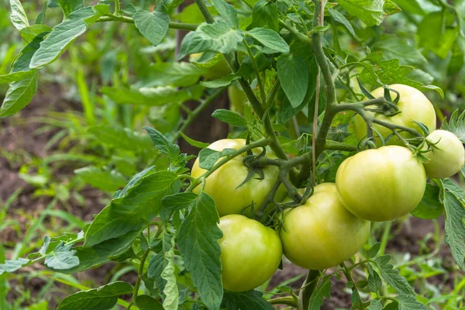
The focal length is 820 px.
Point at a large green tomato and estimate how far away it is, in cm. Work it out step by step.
Location: (234, 178)
Edges: (194, 165), (282, 198)
Apparent size = sqrt((282 - 194)^2 + (198 - 165)^2) = 94 px
Physical size: about 7.5 cm
Distance = focal length * physical size / apparent size = 820 * 7.5 / 94 = 65.4 cm
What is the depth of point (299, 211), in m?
0.63
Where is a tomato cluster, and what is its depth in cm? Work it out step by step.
Location: (328, 201)
Edges: (222, 246), (456, 139)
Apparent size = sqrt((456 - 222)^2 + (246 - 139)^2) = 257 px
Physical size: about 19.5 cm
Distance = focal length * physical size / apparent size = 820 * 19.5 / 257 = 62.2 cm
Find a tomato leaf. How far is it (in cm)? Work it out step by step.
Location: (392, 275)
Edges: (377, 257), (409, 294)
Apparent size = sqrt((409 - 377)^2 + (294 - 257)^2) = 49 px
Physical size: about 4.0 cm
Distance = focal length * physical size / apparent size = 820 * 4.0 / 49 = 66.9 cm
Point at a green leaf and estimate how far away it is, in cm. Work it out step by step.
Location: (152, 94)
Edges: (101, 92), (201, 94)
Apparent size = sqrt((201 - 101)^2 + (94 - 92)^2) = 100 px
Physical size: about 11.8 cm
Distance = focal length * physical size / apparent size = 820 * 11.8 / 100 = 96.8 cm
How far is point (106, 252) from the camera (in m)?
0.62
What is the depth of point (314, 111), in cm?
68.8
